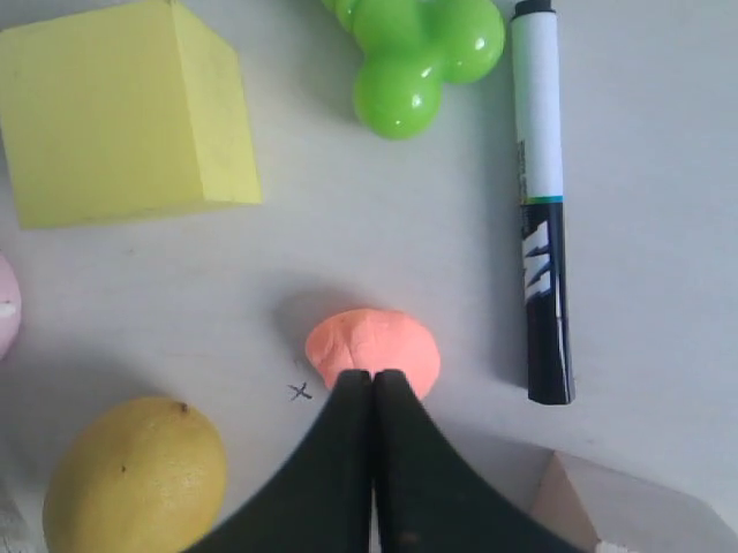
How far from the camera would you say the clay near (374, 342) is? Tell me briefly.
The clay near (374, 342) is at a depth of 205 mm.

How far from the camera would you say point (178, 73) is? Tell me briefly.
Point (178, 73) is at a depth of 168 mm.

How far from the camera would you say point (93, 513) is? Tell me briefly.
Point (93, 513) is at a depth of 181 mm.

How far from the camera would you say point (261, 182) is? Tell me briefly.
Point (261, 182) is at a depth of 228 mm.

How far from the camera would you say point (462, 523) is? Tell me briefly.
Point (462, 523) is at a depth of 64 mm.

